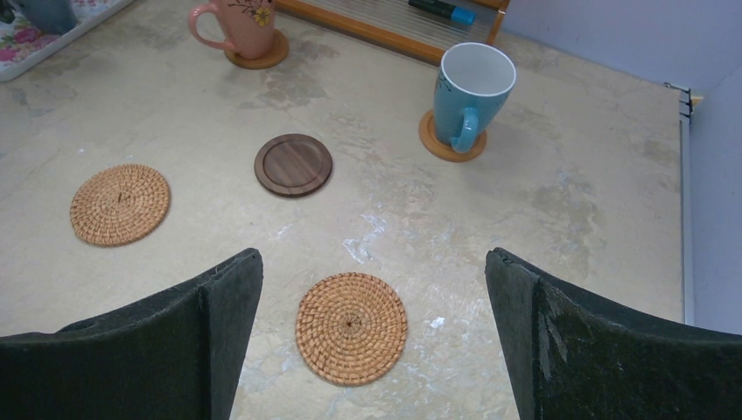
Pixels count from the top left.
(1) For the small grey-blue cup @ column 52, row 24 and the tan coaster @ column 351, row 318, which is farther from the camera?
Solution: the small grey-blue cup
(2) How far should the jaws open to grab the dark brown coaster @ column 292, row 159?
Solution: 3.5 in
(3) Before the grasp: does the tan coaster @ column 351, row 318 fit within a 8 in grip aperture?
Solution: yep
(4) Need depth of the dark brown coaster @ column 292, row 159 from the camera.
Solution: 17.7 in
